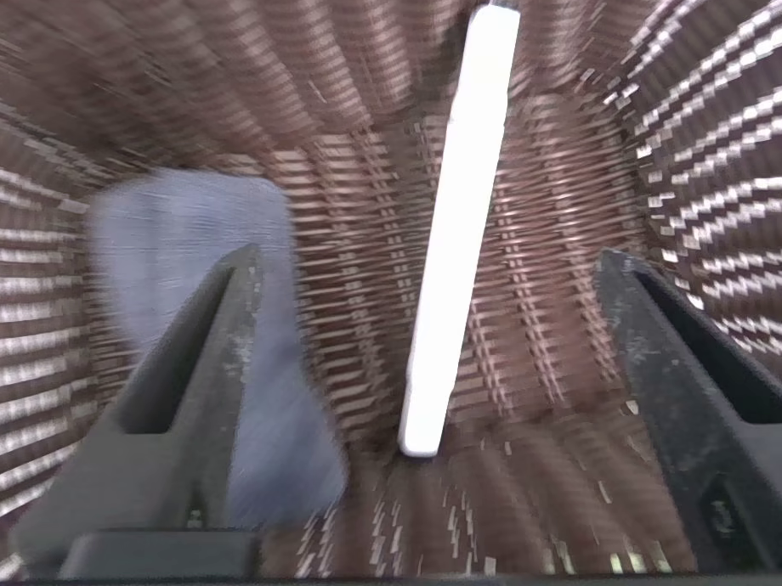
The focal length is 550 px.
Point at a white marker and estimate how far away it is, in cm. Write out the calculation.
Location: (478, 111)
Edge pixels: (412, 456), (499, 6)
Apparent span = sqrt((499 - 412)**2 + (456 - 6)**2) = 458 px
Real span ~ 15.7 cm
Depth = focal length * real span / apparent span = 550 * 15.7 / 458 = 18.9 cm
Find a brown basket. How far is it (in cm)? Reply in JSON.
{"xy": [43, 83], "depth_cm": 18.0}
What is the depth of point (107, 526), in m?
0.062
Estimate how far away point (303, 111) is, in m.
0.220
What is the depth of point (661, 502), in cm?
15.8
